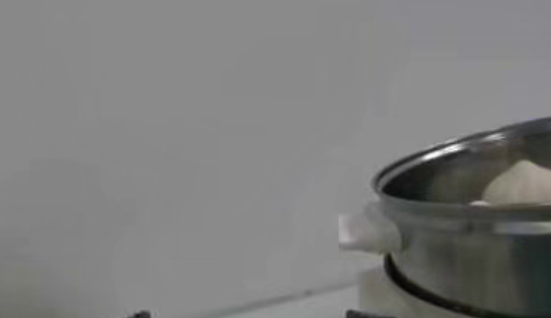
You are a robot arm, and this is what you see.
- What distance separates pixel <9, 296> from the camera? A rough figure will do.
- 29 inches.
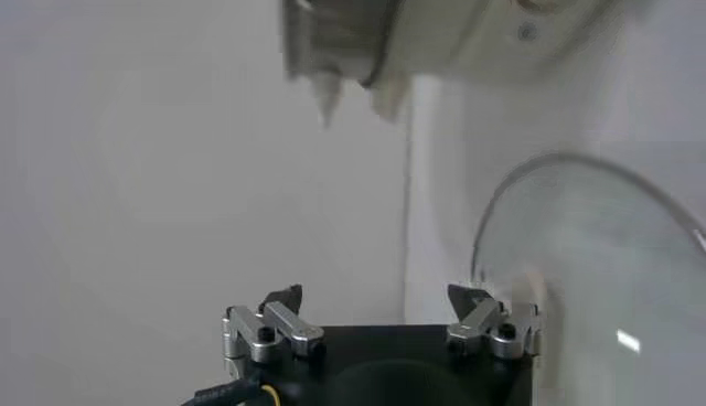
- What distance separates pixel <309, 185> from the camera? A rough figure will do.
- 27 inches.
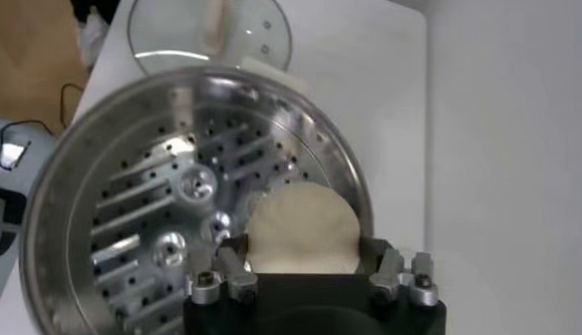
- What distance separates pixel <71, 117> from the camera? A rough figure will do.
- 49 inches.
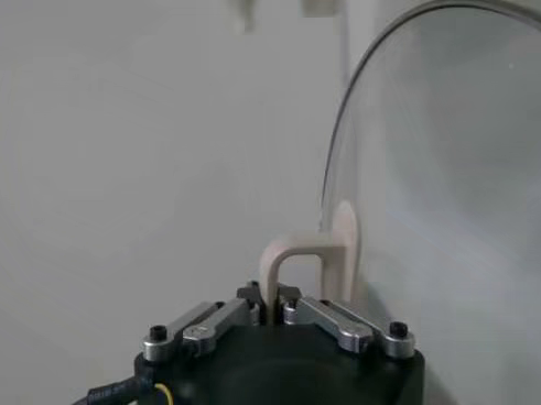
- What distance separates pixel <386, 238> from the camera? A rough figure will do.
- 21 inches.
